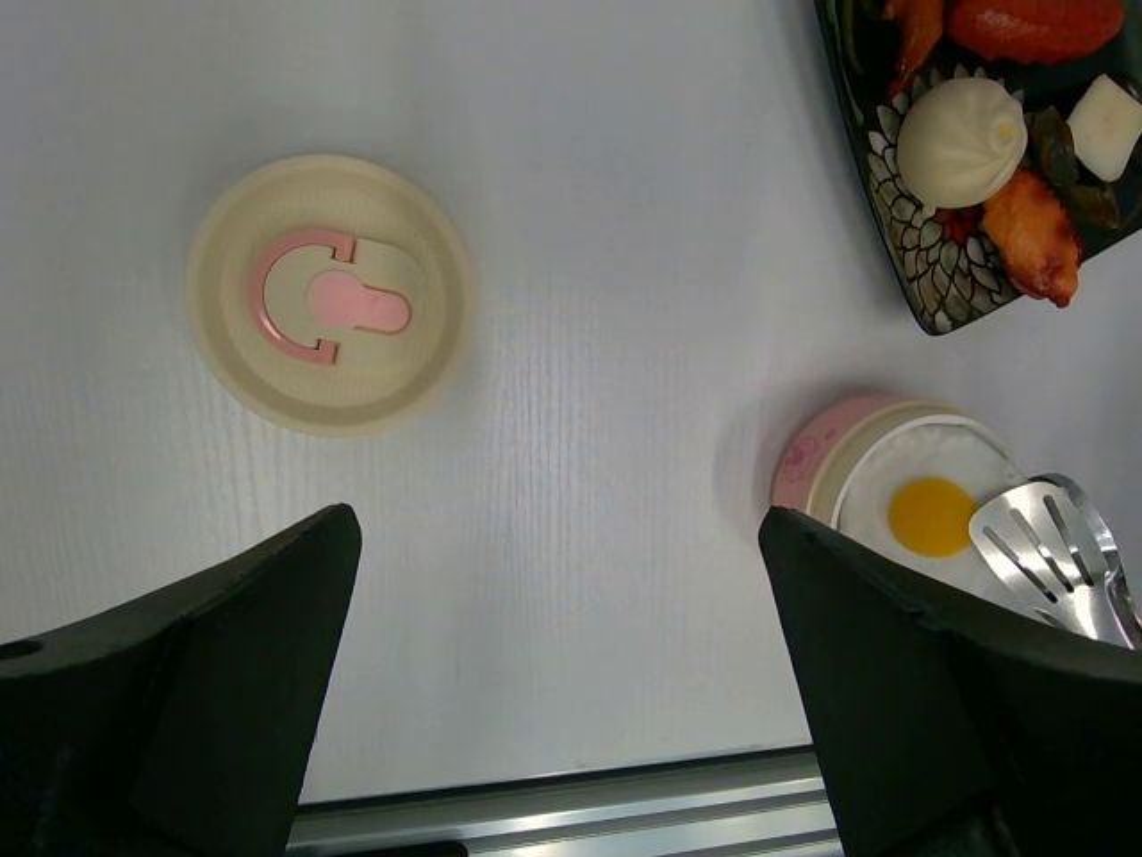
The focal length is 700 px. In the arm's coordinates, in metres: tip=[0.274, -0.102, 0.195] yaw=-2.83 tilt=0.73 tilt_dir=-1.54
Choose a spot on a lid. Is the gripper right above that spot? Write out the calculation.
Lid: pixel (331, 295)
Spot straight below the gripper: (472, 408)
Error right in the picture: about -0.060 m
Error up in the picture: about 0.050 m
Picture right, in the arm's axes = (cos(yaw), sin(yaw)) = (cos(-2.83), sin(-2.83)) = (-0.952, -0.307)
Picture up, in the arm's axes = (-sin(yaw), cos(yaw)) = (0.307, -0.952)
Move = error right * picture right + error up * picture up = -0.060 * (-0.952, -0.307) + 0.050 * (0.307, -0.952) = (0.072, -0.029) m
New position = tip + move = (0.274, -0.102) + (0.072, -0.029) = (0.346, -0.131) m
Distance to move = sqrt(0.072^2 + (-0.029)^2) = 0.078 m
Lined up (within 0.02 m)? 0.078 >= 0.02, so no
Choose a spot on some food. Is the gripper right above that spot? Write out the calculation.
Food: pixel (960, 143)
Spot straight below the gripper: (472, 408)
Error right in the picture: about 0.217 m
Error up in the picture: about 0.123 m
Picture right, in the arm's axes = (cos(yaw), sin(yaw)) = (cos(-2.83), sin(-2.83)) = (-0.952, -0.307)
Picture up, in the arm's axes = (-sin(yaw), cos(yaw)) = (0.307, -0.952)
Move = error right * picture right + error up * picture up = 0.217 * (-0.952, -0.307) + 0.123 * (0.307, -0.952) = (-0.169, -0.184) m
New position = tip + move = (0.274, -0.102) + (-0.169, -0.184) = (0.105, -0.286) m
Distance to move = sqrt((-0.169)^2 + (-0.184)^2) = 0.250 m
Lined up (within 0.02 m)? 0.250 >= 0.02, so no
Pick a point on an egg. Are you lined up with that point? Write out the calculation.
Egg: pixel (918, 490)
Spot straight below the gripper: (472, 408)
Error right in the picture: about 0.205 m
Error up in the picture: about -0.037 m
Picture right, in the arm's axes = (cos(yaw), sin(yaw)) = (cos(-2.83), sin(-2.83)) = (-0.952, -0.307)
Picture up, in the arm's axes = (-sin(yaw), cos(yaw)) = (0.307, -0.952)
Move = error right * picture right + error up * picture up = 0.205 * (-0.952, -0.307) + (-0.037) * (0.307, -0.952) = (-0.207, -0.028) m
New position = tip + move = (0.274, -0.102) + (-0.207, -0.028) = (0.067, -0.130) m
Distance to move = sqrt((-0.207)^2 + (-0.028)^2) = 0.209 m
Lined up (within 0.02 m)? 0.209 >= 0.02, so no
